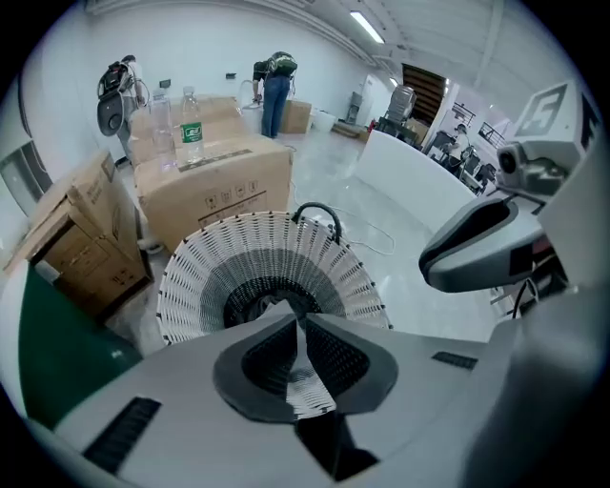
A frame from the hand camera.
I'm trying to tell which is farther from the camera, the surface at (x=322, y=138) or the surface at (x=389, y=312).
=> It's the surface at (x=322, y=138).
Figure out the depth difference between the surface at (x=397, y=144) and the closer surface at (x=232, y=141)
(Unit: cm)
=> Around 59.9 cm, I think.
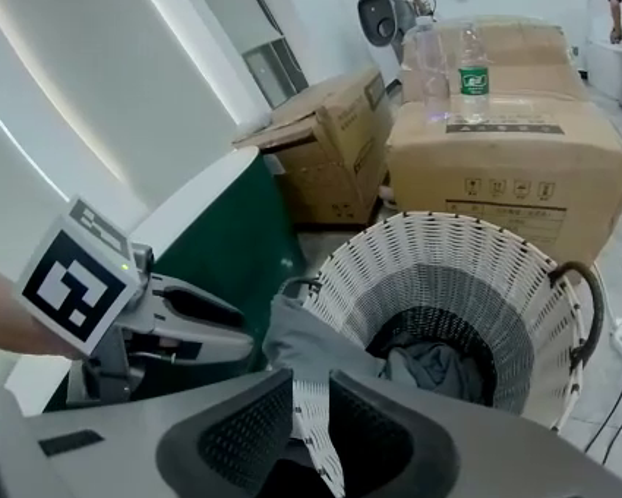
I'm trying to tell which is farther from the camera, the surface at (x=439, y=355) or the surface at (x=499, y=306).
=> It's the surface at (x=439, y=355).
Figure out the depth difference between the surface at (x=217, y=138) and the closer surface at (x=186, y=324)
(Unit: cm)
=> Around 103.0 cm, I think.
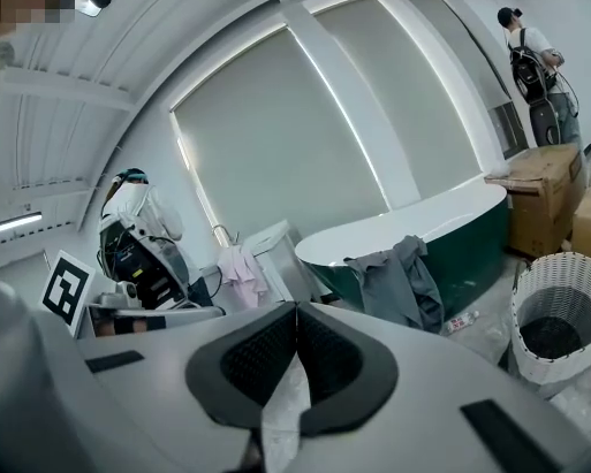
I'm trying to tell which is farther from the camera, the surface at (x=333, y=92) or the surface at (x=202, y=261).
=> It's the surface at (x=202, y=261).
